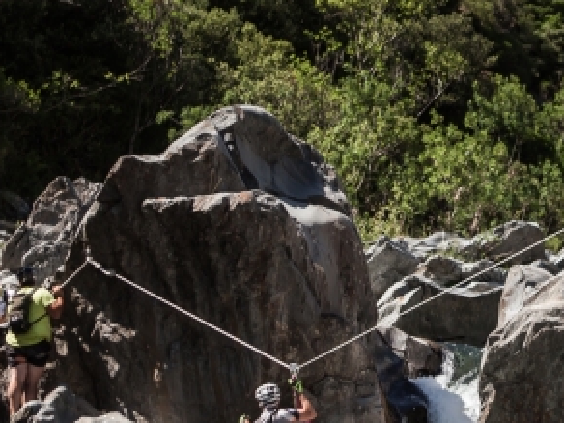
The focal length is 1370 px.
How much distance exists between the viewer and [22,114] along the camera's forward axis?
39.7 meters

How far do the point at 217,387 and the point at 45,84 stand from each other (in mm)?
21317

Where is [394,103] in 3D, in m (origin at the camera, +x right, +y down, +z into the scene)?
(3.99, -3.84, 48.73)

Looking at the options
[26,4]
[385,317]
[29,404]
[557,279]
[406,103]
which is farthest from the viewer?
[406,103]

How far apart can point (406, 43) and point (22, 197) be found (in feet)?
61.2

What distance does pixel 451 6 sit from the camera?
5917 cm

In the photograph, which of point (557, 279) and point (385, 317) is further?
point (385, 317)

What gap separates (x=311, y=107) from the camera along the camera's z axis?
148 feet

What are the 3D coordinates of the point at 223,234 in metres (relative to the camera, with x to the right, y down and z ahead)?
(-0.84, 0.34, 20.37)

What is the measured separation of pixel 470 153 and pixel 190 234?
27.4 meters

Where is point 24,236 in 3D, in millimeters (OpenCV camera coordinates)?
(-5068, 508, 28311)

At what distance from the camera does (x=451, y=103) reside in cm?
5420

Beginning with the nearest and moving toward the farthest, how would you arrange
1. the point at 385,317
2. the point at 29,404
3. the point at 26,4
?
1. the point at 29,404
2. the point at 385,317
3. the point at 26,4

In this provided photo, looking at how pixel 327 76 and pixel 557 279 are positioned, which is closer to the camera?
pixel 557 279

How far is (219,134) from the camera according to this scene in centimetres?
2254

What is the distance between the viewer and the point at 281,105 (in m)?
44.1

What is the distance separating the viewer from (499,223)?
4732cm

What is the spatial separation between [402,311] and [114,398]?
882cm

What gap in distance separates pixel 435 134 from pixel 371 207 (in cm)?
403

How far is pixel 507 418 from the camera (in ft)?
44.5

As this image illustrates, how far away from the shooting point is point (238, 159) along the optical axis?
22.5 metres

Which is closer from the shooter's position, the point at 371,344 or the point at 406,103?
the point at 371,344

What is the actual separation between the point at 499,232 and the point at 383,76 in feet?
39.2
